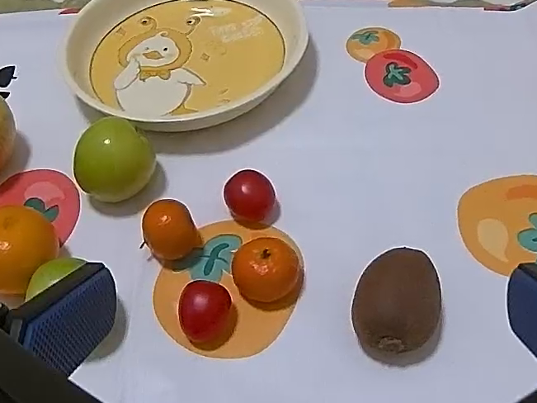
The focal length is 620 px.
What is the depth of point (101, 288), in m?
0.122
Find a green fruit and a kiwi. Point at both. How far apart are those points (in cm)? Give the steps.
Green fruit: at (114, 161), depth ≈ 37.6 cm
Kiwi: at (397, 297), depth ≈ 32.0 cm
Offset across the image ≈ 18.4 cm
Depth offset = 37.6 - 32.0 = 5.6 cm
Distance = √(offset across the image² + depth offset²) = √(18.4² + 5.6²) = 19.2 cm
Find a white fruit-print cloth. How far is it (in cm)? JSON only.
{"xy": [380, 177], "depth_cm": 41.9}
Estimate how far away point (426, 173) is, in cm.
42.2
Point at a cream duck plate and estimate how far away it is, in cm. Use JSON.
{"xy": [289, 4], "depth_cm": 50.3}
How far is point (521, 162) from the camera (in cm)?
42.7
